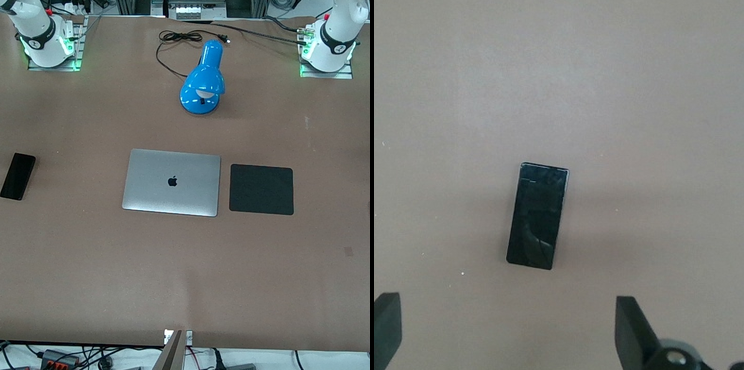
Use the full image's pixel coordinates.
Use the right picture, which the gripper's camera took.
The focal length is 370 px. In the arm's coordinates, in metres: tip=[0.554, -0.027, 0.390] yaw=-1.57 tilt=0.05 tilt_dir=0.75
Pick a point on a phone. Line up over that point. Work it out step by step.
Phone: pixel (538, 215)
Going straight down, the gripper lands at: (534, 190)
Gap right in the picture ≈ 0.005 m
Gap up in the picture ≈ -0.039 m
Picture right, in the arm's axes = (cos(yaw), sin(yaw)) = (cos(-1.57), sin(-1.57)) = (0.001, -1.000)
Picture up, in the arm's axes = (-sin(yaw), cos(yaw)) = (1.000, 0.001)
Move = gap right * picture right + gap up * picture up = 0.005 * (0.001, -1.000) + (-0.039) * (1.000, 0.001) = (-0.039, -0.005) m
New position = tip + move = (0.554, -0.027) + (-0.039, -0.005) = (0.515, -0.032) m
Distance to move = sqrt((-0.039)^2 + (-0.005)^2) = 0.039 m
Lined up before the move (within 0.02 m)? 0.039 >= 0.02, so no
